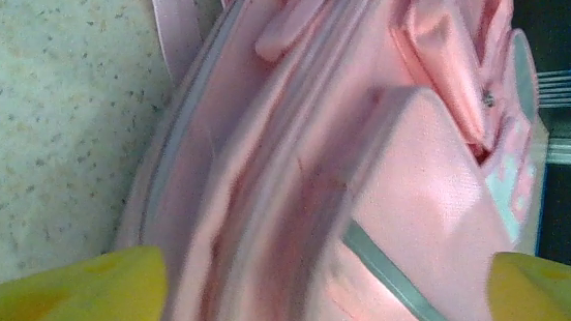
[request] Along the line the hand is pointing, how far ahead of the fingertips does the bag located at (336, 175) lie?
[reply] roughly 0.066 m
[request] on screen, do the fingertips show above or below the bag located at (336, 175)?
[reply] below
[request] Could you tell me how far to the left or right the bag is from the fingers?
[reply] 0.004 m right
